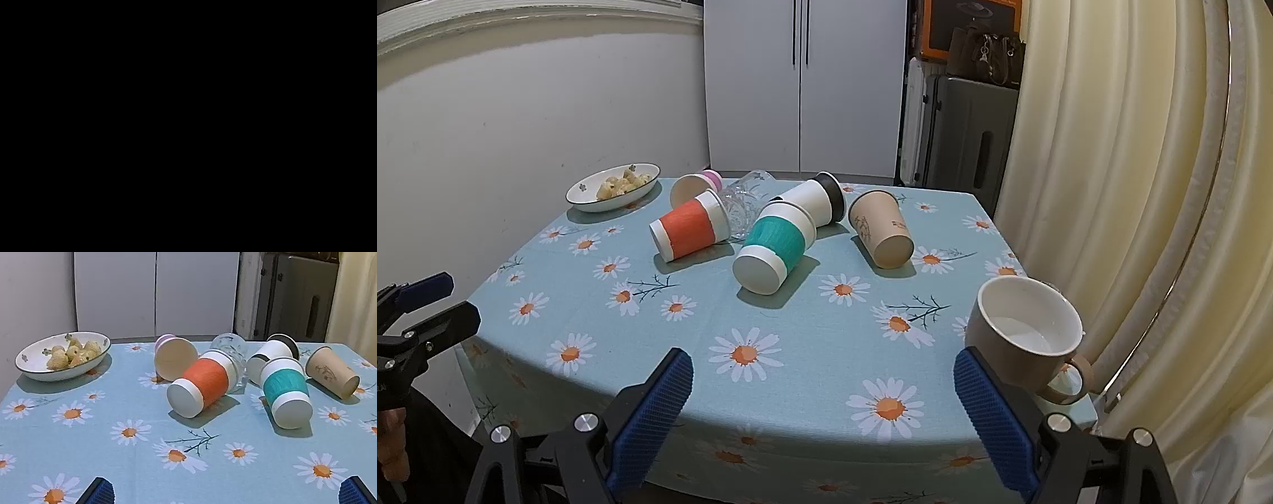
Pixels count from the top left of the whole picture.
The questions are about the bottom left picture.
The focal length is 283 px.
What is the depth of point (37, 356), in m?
0.495
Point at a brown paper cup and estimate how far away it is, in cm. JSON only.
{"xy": [332, 373], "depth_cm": 46.8}
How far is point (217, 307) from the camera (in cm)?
172.9
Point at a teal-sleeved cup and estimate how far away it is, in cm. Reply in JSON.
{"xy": [285, 392], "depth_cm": 37.3}
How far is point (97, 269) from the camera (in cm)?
140.1
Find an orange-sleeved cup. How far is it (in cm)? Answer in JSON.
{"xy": [202, 387], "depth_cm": 37.3}
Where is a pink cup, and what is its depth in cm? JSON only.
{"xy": [175, 357], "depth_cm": 45.9}
